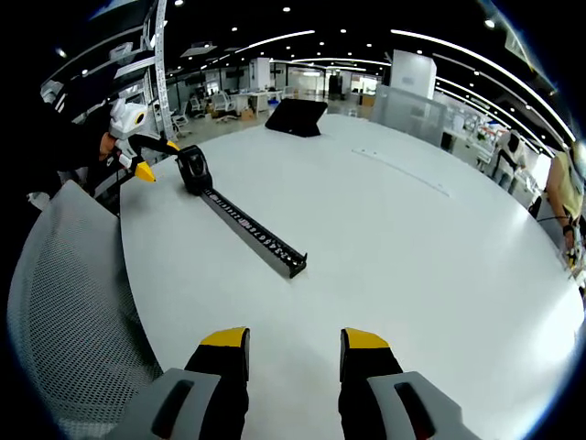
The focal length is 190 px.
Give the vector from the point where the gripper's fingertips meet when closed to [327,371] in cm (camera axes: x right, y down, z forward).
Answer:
(2.3, 5.4, 0.6)

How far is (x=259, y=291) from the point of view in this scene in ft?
0.620

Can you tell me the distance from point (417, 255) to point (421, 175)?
288mm

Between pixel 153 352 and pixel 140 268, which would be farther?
pixel 140 268

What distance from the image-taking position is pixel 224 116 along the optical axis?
378.1 cm

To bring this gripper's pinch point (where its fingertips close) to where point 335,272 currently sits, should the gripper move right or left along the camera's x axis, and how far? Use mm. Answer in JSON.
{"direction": "right", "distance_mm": 40}

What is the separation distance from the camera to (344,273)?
0.667 feet

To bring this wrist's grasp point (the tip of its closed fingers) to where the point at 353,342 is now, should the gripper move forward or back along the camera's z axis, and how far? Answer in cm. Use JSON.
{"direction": "back", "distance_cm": 4.1}

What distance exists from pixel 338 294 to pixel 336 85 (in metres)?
6.513

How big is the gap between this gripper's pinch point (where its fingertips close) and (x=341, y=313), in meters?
0.062

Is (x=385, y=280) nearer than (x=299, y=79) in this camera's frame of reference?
Yes

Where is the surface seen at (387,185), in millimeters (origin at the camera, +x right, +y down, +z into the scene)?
(181, -93, 340)

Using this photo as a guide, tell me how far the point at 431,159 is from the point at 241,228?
63.2cm

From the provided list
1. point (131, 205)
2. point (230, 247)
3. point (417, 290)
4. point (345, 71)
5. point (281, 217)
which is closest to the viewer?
point (417, 290)

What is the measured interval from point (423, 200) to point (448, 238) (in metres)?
0.102

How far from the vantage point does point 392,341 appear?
0.146 m

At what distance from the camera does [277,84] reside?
440.5 centimetres

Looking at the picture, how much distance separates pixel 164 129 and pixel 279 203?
1.040 metres

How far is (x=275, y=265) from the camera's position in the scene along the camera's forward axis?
0.211 m

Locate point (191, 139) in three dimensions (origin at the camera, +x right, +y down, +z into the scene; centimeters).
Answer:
(-190.3, -173.4, 293.2)

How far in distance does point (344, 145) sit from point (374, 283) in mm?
441

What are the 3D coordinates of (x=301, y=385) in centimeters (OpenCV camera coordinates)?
(0.6, 12.4, 12.4)

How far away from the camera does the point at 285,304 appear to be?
17.9 centimetres

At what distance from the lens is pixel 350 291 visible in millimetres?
188

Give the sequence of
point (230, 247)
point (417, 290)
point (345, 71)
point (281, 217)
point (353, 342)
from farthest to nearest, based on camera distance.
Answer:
point (345, 71) > point (281, 217) > point (230, 247) > point (417, 290) > point (353, 342)

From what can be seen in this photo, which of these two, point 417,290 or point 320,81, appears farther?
point 320,81

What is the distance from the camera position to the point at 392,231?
24.9cm
